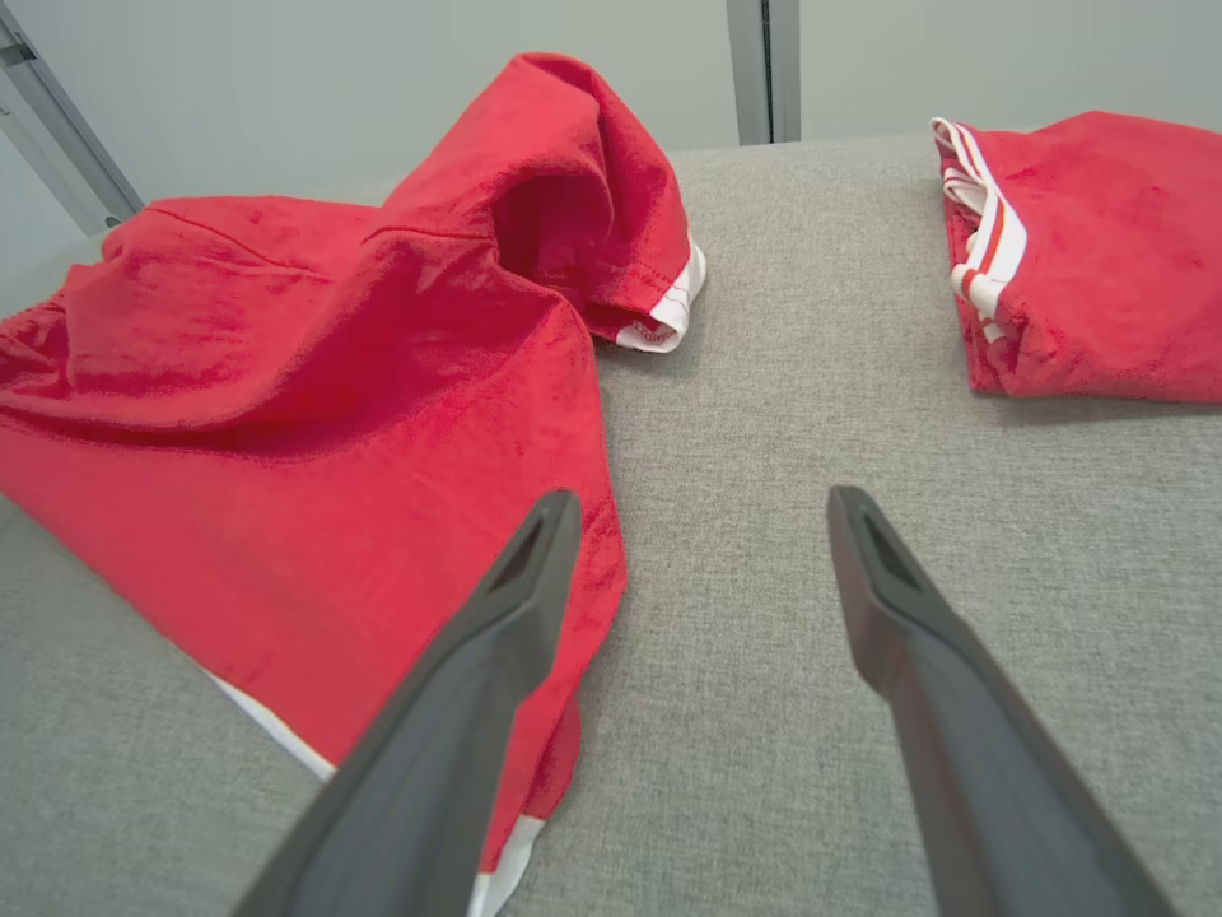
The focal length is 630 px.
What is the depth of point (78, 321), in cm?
23.3
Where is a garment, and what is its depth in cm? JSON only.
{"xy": [281, 424], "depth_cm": 22.3}
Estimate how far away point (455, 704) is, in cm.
6.8
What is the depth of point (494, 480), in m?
0.20
